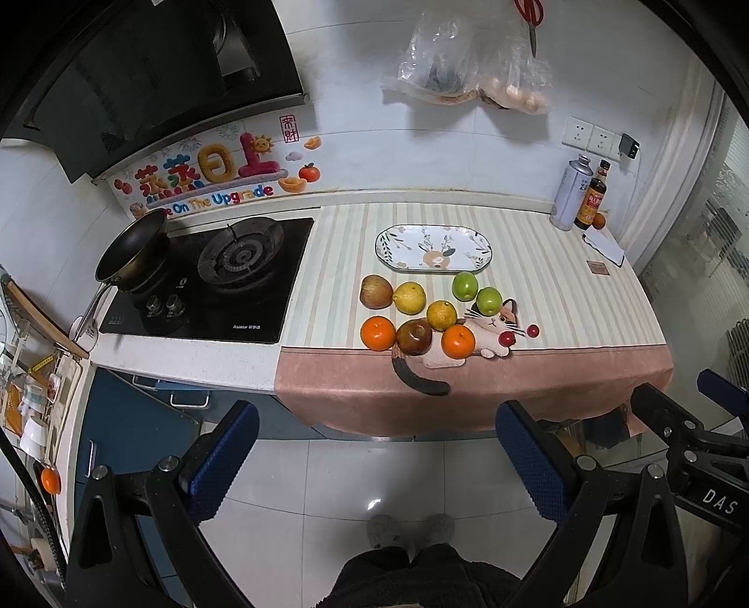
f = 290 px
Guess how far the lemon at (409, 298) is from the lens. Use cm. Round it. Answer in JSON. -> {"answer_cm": 54}
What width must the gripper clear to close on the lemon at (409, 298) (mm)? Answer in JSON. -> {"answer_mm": 62}
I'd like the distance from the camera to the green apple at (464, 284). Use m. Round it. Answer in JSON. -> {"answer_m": 0.57}
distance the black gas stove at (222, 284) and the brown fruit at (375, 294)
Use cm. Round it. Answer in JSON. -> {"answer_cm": 37}
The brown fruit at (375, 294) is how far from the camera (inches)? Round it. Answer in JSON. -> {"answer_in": 22}
